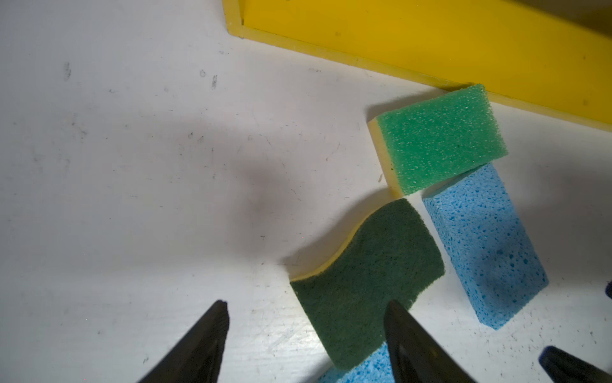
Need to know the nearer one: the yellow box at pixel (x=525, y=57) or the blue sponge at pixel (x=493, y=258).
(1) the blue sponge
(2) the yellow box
(1)
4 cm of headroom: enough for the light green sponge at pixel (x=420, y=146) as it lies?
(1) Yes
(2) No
(1)
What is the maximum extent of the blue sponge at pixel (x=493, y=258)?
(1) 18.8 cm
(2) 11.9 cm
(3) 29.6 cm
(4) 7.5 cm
(2)
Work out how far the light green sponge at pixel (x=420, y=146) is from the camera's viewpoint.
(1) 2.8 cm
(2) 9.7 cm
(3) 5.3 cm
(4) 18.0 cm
(4)
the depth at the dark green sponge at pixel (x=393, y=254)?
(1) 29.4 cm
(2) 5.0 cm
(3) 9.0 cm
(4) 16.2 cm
(4)
